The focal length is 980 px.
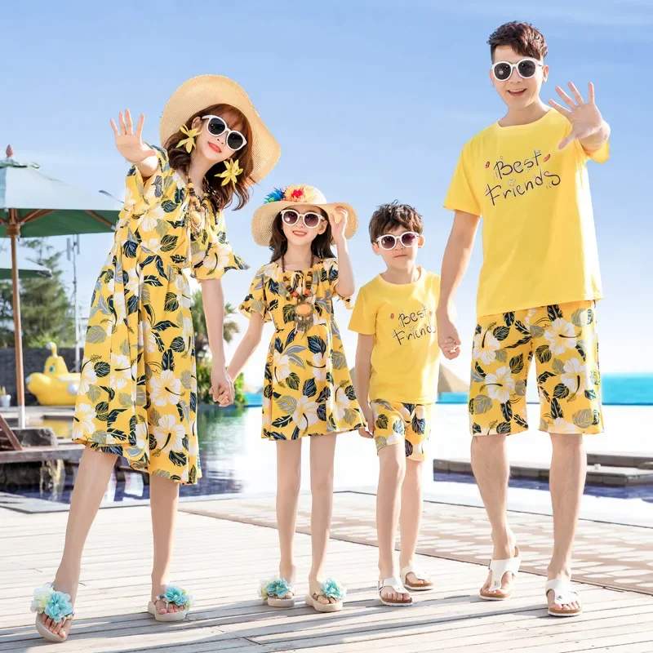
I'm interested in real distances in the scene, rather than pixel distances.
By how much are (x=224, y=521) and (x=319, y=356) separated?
8.29 ft

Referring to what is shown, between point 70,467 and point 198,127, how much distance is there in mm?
8407

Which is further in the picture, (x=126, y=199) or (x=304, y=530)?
(x=304, y=530)

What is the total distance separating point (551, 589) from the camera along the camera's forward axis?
3246mm

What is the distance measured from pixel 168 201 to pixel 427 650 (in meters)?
1.65

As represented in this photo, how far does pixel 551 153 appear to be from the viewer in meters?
3.39

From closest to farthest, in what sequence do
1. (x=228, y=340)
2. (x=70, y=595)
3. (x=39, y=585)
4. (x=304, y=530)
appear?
(x=70, y=595), (x=39, y=585), (x=304, y=530), (x=228, y=340)

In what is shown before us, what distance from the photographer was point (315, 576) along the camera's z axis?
341 centimetres

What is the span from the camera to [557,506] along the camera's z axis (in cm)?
335

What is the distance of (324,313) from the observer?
3.74 metres

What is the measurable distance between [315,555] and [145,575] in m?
0.99

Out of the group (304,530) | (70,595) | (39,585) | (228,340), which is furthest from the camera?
(228,340)

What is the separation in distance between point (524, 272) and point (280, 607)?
1444 mm

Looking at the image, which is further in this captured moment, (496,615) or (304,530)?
(304,530)

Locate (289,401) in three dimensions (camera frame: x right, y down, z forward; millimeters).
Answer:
(-138, 277, 3633)

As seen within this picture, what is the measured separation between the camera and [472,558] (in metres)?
4.45

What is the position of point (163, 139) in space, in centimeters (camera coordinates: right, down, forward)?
(-60, -69, 360)

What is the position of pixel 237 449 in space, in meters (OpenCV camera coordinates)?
(-1.37, 1.88, 15.02)

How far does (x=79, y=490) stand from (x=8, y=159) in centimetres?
850

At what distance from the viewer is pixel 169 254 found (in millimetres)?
3297

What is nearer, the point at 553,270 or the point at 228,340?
the point at 553,270

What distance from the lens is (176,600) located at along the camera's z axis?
10.6ft

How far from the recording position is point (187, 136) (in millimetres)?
3525
